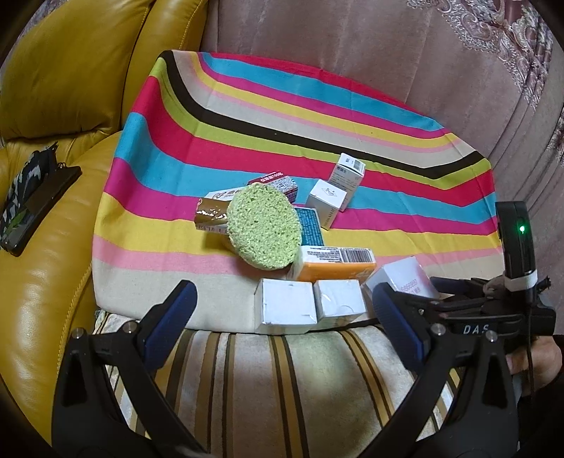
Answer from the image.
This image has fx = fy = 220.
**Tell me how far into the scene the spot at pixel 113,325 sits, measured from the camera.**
12.9 centimetres

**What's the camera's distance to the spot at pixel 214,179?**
28.2 centimetres

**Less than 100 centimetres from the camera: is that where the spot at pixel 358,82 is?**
yes

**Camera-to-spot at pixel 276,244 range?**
18.2 centimetres

